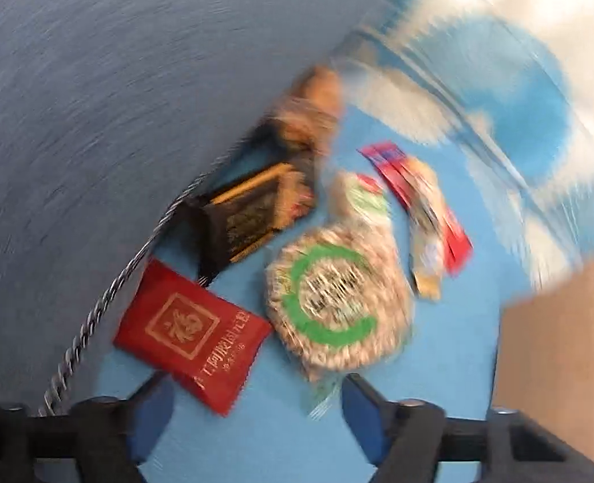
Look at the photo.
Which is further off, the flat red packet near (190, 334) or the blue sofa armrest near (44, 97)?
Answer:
Farther: the flat red packet
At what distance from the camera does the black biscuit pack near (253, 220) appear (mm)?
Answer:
Around 246mm.
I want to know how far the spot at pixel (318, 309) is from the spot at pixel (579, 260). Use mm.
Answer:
Approximately 575mm.
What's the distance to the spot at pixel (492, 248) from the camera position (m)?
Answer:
Close to 0.451m.
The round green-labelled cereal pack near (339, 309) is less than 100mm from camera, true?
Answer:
nope
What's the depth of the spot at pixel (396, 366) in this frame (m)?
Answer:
Maybe 0.281m.
